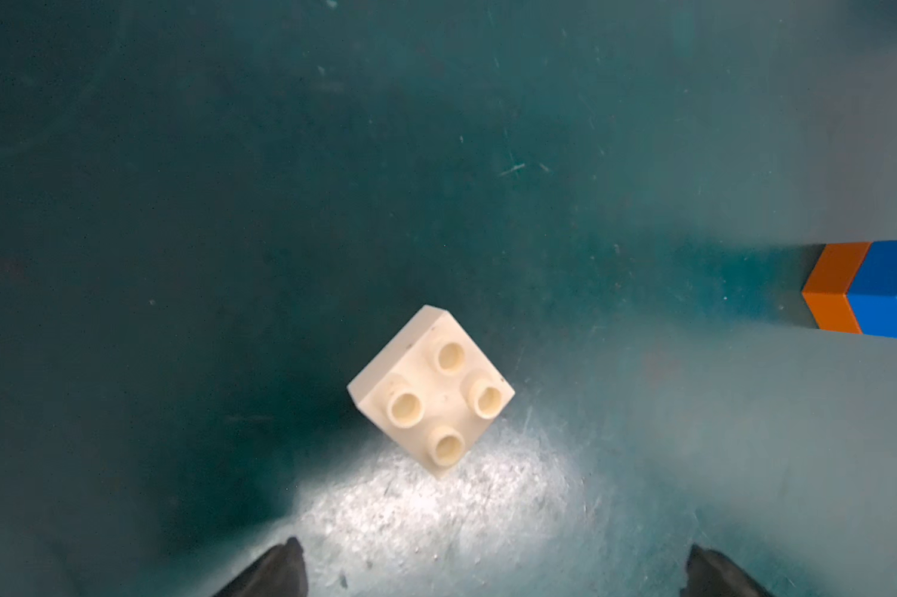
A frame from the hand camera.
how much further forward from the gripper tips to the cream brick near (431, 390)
2.5 centimeters
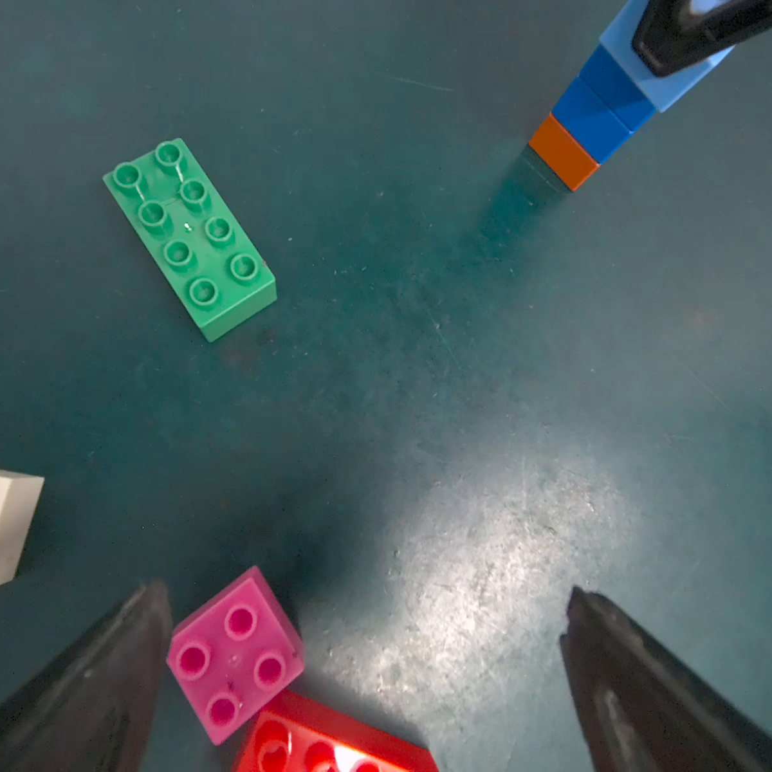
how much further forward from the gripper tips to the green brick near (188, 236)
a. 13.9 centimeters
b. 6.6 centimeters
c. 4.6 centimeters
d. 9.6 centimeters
d
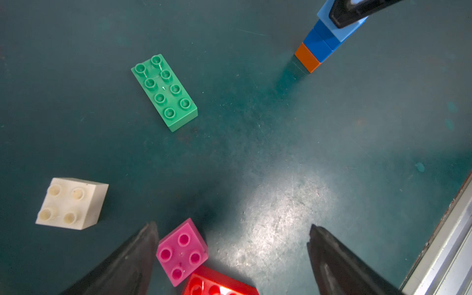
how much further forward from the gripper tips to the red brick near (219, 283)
0.8 centimeters
